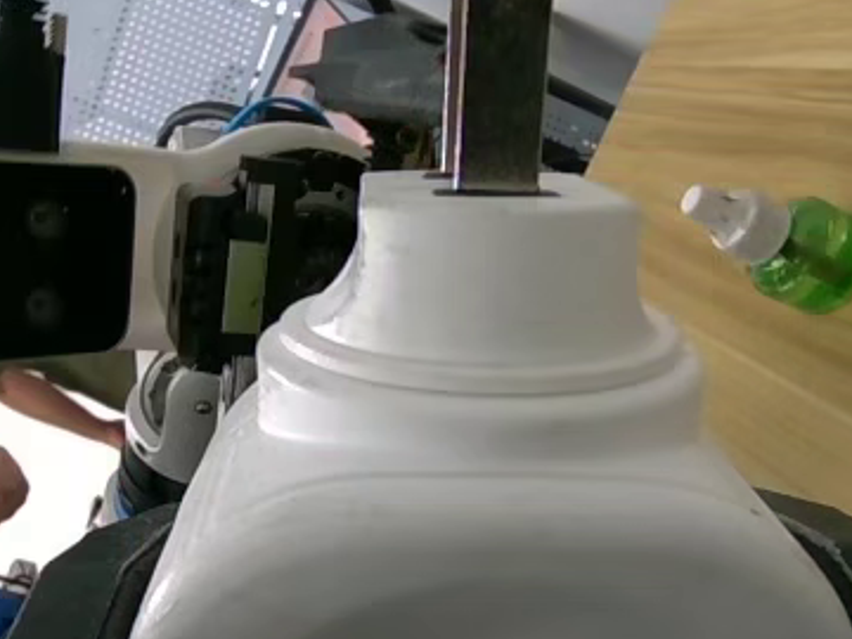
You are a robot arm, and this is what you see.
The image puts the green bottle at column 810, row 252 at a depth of 15in.
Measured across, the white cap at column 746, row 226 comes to 1in.
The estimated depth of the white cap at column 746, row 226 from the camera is 14in.
